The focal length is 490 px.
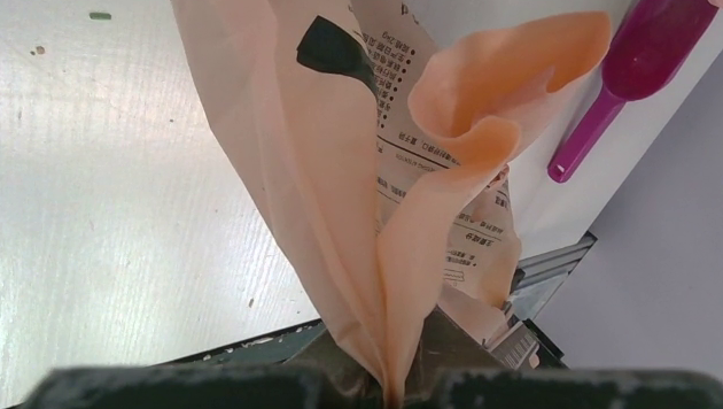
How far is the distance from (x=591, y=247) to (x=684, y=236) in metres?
0.146

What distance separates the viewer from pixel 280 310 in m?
0.394

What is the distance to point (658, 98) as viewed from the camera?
564mm

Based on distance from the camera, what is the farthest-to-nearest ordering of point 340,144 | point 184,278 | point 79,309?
point 184,278 > point 79,309 > point 340,144

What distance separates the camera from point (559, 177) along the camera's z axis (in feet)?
1.625

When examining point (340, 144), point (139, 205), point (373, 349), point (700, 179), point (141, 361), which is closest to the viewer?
point (373, 349)

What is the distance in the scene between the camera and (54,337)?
284mm

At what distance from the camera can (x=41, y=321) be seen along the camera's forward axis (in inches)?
10.73

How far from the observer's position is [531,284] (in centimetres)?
73.5

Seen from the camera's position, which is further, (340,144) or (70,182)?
(70,182)

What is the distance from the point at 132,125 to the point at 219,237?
9.5 centimetres

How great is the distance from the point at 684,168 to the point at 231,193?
67.4cm

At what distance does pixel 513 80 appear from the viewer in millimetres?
150

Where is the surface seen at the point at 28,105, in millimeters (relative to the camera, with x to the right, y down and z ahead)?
(-129, -38, 202)

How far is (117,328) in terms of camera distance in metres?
0.306

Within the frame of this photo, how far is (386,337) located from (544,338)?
20.69 inches

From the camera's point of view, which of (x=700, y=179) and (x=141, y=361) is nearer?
(x=141, y=361)

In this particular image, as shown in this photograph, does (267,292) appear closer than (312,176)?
No

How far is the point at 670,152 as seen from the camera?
0.693m

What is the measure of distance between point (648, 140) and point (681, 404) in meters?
0.724

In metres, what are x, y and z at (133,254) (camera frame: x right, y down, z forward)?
(-0.123, 0.027, 0.277)

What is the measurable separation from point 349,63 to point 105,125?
0.153m

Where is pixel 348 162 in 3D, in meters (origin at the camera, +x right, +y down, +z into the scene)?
(-0.003, -0.009, 0.105)
